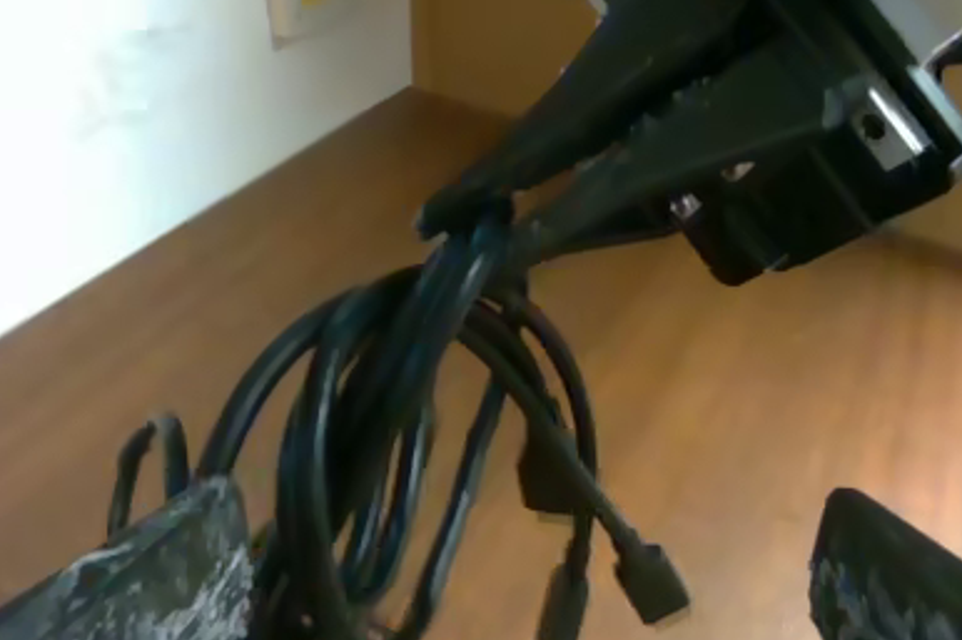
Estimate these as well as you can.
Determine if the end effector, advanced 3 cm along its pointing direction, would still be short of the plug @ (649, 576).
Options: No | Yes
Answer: Yes
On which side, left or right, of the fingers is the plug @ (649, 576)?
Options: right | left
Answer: right
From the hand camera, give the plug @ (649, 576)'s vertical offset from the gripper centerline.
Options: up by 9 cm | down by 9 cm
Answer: down by 9 cm
